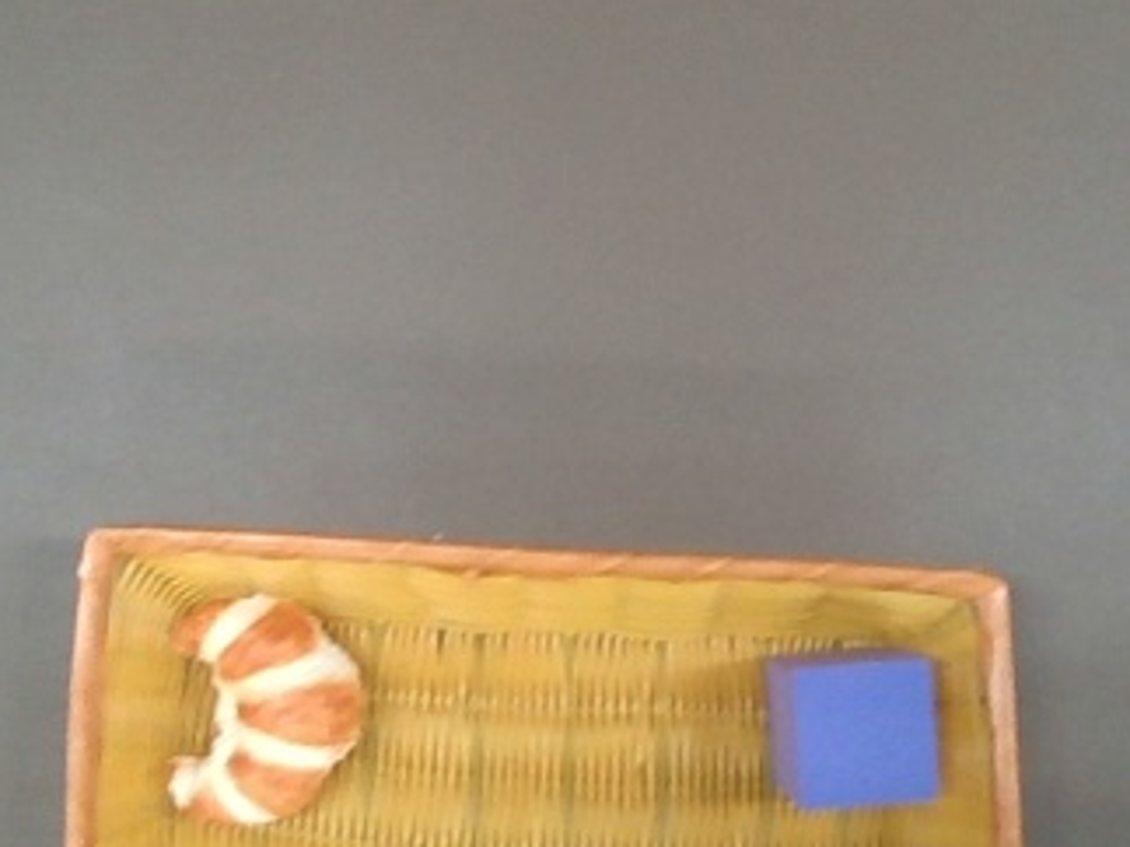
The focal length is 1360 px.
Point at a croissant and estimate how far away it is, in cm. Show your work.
Location: (271, 705)
Endpoints: (263, 825), (274, 597)
Apparent size = √((274 − 263)² + (825 − 597)²) = 228 px
Physical size ≈ 9.7 cm
Distance = focal length × physical size / apparent size = 1360 × 9.7 / 228 = 57.9 cm
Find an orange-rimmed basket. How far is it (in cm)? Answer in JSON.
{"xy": [89, 757], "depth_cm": 56.0}
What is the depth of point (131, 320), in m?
0.635
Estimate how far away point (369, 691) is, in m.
0.624
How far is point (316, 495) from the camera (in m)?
0.635
